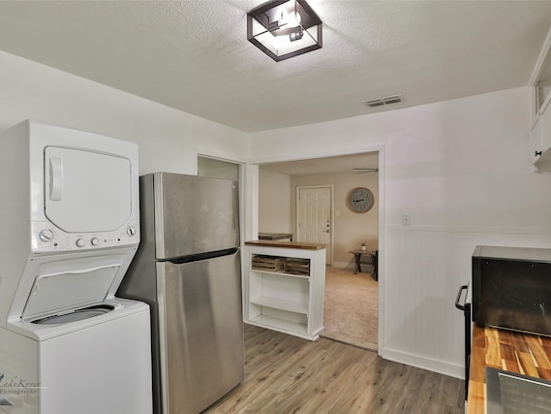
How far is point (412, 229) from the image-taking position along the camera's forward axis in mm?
2805

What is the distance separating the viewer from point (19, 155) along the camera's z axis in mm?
1512

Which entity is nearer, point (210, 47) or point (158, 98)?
point (210, 47)

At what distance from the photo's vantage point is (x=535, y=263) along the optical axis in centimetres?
137

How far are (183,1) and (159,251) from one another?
1.34 metres

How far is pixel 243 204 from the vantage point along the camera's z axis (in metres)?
3.98

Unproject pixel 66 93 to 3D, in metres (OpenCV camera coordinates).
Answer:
(-1.44, -0.78, 2.15)

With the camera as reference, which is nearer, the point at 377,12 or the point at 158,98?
the point at 377,12

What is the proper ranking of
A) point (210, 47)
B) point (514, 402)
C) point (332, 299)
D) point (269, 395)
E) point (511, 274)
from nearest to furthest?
1. point (514, 402)
2. point (511, 274)
3. point (210, 47)
4. point (269, 395)
5. point (332, 299)

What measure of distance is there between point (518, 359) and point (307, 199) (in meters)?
6.71

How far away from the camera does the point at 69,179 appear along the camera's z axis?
155cm

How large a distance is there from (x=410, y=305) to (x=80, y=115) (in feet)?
10.1

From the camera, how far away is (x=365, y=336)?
338cm

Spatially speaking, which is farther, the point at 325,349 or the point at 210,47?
the point at 325,349

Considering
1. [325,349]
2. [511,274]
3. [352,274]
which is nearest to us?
[511,274]

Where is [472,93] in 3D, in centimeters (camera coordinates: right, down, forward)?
(158, -91, 249)

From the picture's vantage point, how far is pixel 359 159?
18.6 feet

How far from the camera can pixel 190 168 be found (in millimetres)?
3051

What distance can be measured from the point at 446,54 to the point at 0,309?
289 centimetres

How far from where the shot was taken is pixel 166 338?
6.28ft

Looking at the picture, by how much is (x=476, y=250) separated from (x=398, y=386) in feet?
4.56

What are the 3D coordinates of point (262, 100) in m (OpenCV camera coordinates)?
(-0.11, -0.92, 2.70)

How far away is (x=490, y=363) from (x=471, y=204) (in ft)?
5.71
